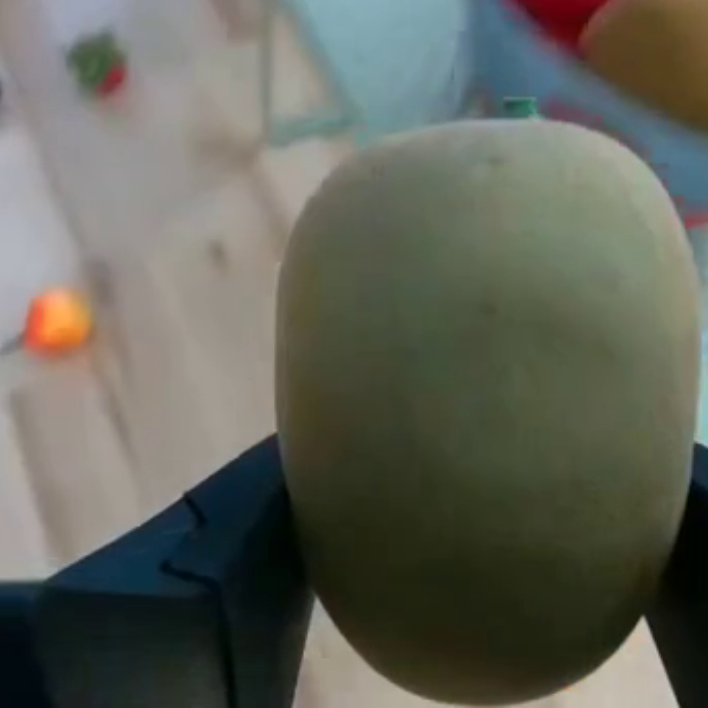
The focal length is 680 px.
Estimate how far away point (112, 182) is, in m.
0.406
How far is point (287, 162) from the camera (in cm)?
43.8
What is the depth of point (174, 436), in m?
0.345
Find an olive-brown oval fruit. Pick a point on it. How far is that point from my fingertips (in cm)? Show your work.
Where the fingertips would meet: pixel (482, 445), depth ≈ 10.9 cm
Olive-brown oval fruit: pixel (481, 397), depth ≈ 6.5 cm
Forward = object depth - fingertip depth = 6.5 - 10.9 = -4.4 cm
Right of the fingertips ≈ -0.4 cm
Down from the fingertips ≈ -1.2 cm
Distance = √(forward² + right² + down²) = √((-4.4)² + (-0.4)² + (-1.2)²) = 4.6 cm
